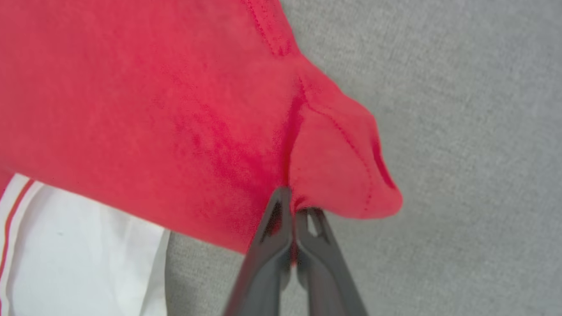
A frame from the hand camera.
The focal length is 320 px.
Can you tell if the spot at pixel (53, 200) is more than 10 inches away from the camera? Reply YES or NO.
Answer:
NO
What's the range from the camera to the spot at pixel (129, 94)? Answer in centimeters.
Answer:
The spot at pixel (129, 94) sits about 16.7 centimeters away.
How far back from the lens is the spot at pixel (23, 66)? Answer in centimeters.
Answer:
Roughly 16.3 centimeters.
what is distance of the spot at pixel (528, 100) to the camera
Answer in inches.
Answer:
Its depth is about 7.1 inches.
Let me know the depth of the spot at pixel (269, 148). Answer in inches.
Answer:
6.5 inches.
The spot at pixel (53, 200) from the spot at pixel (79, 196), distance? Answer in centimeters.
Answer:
That's roughly 1.7 centimeters.
